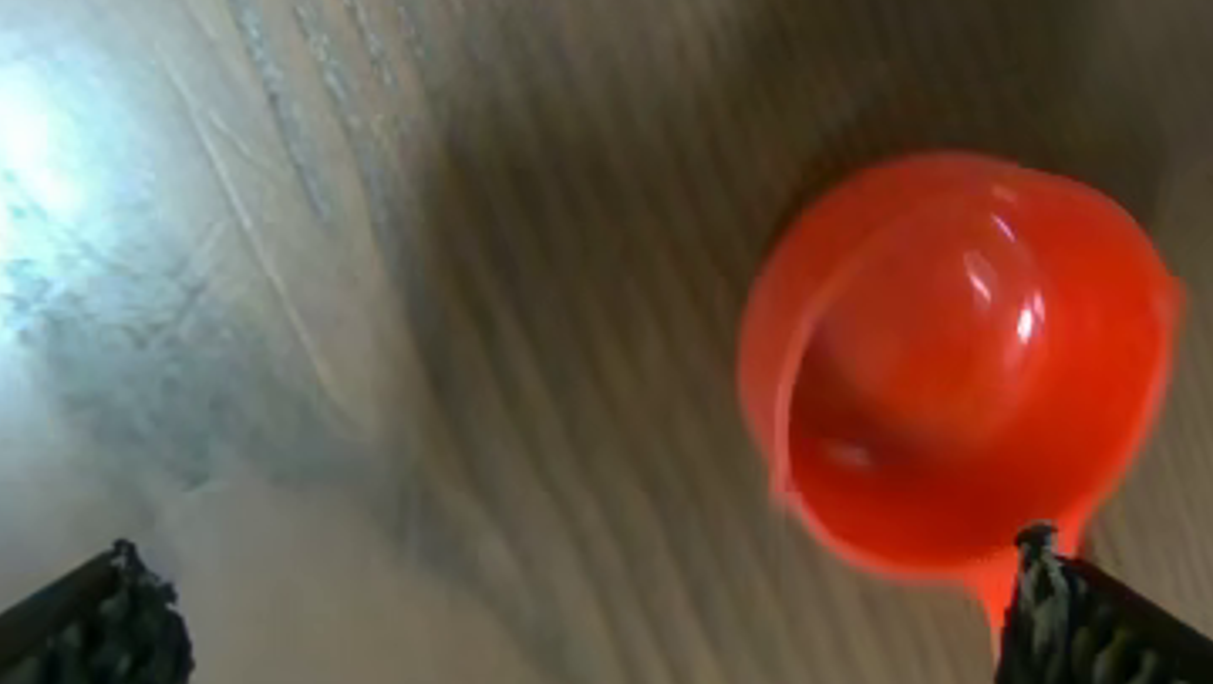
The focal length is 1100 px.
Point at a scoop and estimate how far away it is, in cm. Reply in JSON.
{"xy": [965, 291], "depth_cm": 18.1}
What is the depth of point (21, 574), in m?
0.17
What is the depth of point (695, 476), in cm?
19.0
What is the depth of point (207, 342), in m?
0.17
